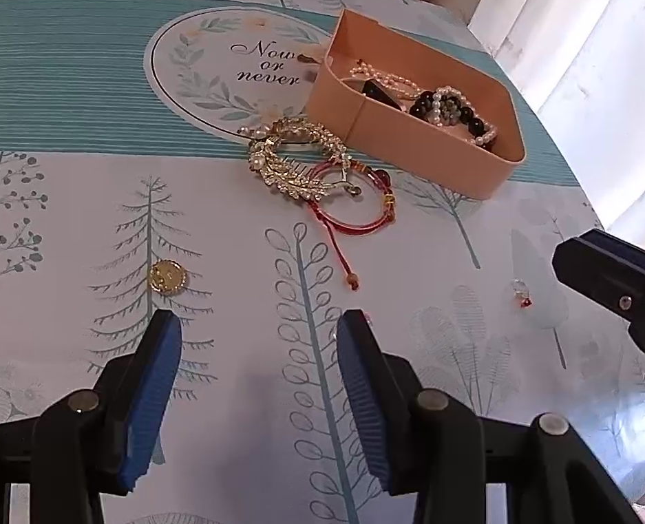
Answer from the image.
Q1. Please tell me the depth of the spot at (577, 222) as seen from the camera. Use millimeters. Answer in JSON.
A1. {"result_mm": 365}

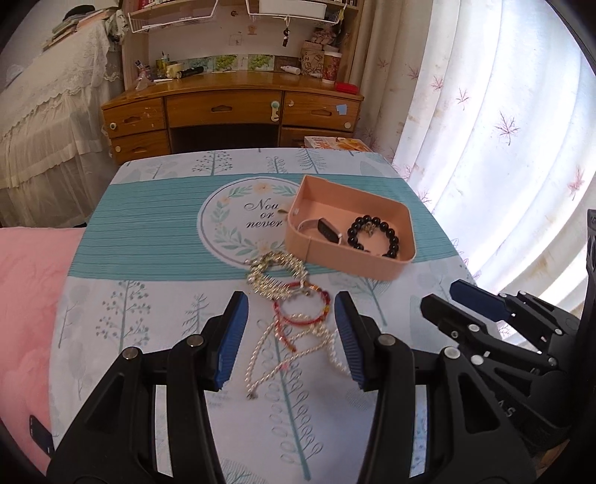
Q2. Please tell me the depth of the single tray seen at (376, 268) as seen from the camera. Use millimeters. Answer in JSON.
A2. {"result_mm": 271}

